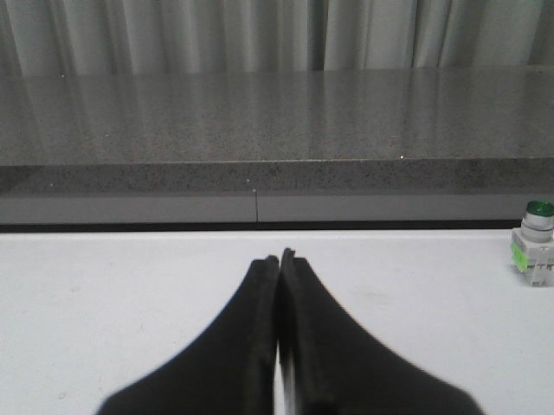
<question>From where this photo was taken, how far away is the green-capped white push-button switch near (x=537, y=243)? A rough figure will do. Tell me briefly.</question>
<answer>I'd estimate 412 mm.</answer>
<question>Which sits in front relative to the camera, the spot at (x=108, y=269) or the spot at (x=335, y=329)? Tell me briefly.</question>
<answer>The closer one is the spot at (x=335, y=329).</answer>
<question>How much distance separates the camera from the spot at (x=437, y=216)? A rough figure will do. Tell me briefly.</question>
<answer>Depth: 538 mm.</answer>
<question>Measure the straight-line distance from the spot at (x=437, y=216) to the spot at (x=446, y=349). A rough figure will do. Tell me briefly.</question>
<answer>I get 215 mm.</answer>
<question>Compare the depth of the spot at (x=383, y=220) and the spot at (x=446, y=349). Which is farther? Tell me briefly.</question>
<answer>The spot at (x=383, y=220), I'd say.</answer>
